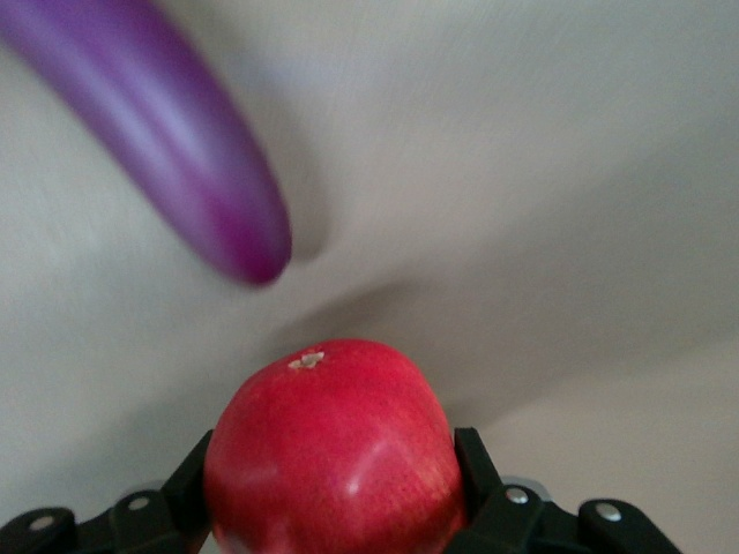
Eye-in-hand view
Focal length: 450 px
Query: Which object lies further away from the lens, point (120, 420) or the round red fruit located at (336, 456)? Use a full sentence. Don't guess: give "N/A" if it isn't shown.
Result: In this photo, of point (120, 420) and the round red fruit located at (336, 456), the more distant one is point (120, 420).
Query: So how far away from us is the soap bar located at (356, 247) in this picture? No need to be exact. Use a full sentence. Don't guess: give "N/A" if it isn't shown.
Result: N/A
